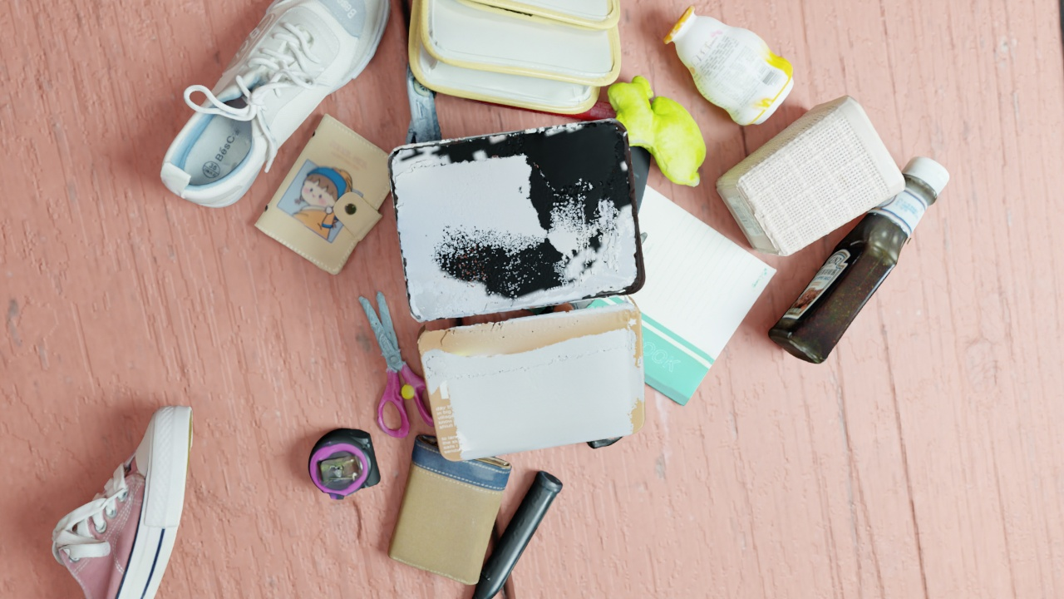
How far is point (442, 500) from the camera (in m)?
0.661
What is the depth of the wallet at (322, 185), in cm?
65.2
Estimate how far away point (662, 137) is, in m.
0.625
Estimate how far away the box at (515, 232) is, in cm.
59.6
